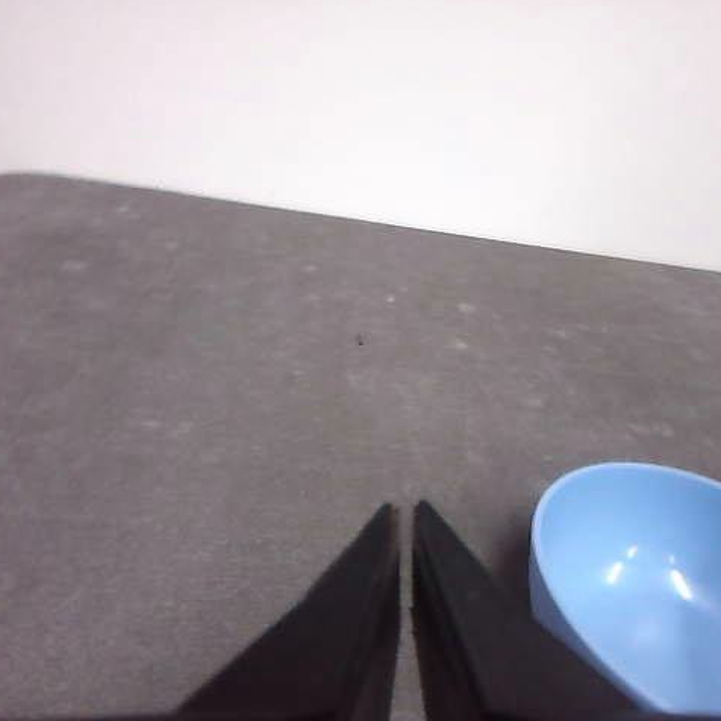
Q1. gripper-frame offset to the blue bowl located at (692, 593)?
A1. right by 128 mm, down by 138 mm and forward by 151 mm

